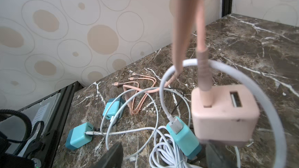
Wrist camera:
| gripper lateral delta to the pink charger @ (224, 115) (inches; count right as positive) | 1.5 |
